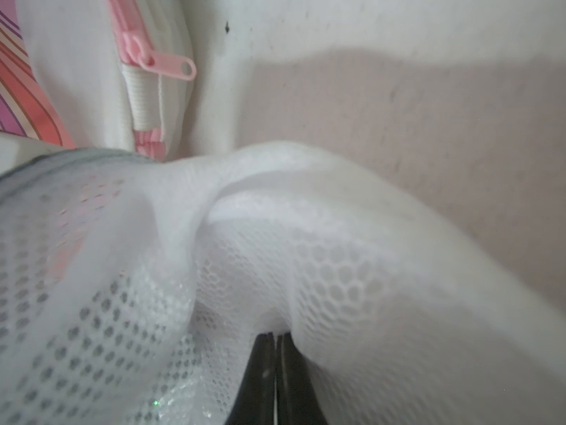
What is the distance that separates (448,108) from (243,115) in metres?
0.073

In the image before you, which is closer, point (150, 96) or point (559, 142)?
point (559, 142)

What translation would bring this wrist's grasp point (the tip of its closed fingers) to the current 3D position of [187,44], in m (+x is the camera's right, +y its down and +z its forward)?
(-0.044, -0.124, 0.016)

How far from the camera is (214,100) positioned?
0.115 meters

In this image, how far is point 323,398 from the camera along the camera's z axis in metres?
0.078

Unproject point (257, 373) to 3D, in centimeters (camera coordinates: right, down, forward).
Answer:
(-0.8, 4.5, 7.1)

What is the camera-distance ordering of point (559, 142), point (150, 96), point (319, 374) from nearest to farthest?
1. point (559, 142)
2. point (319, 374)
3. point (150, 96)

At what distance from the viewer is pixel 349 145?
0.063 m

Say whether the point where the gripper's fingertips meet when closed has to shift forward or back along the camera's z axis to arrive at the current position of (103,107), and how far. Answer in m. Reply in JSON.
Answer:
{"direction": "forward", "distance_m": 0.020}

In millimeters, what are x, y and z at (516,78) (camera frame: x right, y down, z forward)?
(38, -20, 39)

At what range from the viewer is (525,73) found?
0.038 m

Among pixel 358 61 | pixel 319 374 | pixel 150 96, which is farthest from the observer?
pixel 150 96

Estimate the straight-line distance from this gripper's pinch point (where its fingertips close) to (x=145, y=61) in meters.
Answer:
0.121

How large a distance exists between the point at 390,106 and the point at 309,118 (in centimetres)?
2.4

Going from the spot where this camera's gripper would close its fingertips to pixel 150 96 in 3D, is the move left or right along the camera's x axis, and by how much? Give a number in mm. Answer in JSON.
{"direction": "left", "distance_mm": 61}

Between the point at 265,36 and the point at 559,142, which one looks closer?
the point at 559,142

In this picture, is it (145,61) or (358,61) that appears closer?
(358,61)

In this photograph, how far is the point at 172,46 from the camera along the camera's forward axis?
104 mm

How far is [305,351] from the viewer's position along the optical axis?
77 millimetres

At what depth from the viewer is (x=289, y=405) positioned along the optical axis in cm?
6.2

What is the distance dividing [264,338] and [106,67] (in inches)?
4.96

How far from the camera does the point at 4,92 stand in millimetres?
361

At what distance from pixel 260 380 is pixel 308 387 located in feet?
0.046

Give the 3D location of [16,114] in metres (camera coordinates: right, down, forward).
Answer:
(-0.399, -0.137, 0.350)

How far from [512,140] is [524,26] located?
0.016 m

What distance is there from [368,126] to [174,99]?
0.333ft

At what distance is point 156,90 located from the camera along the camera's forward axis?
0.109 m
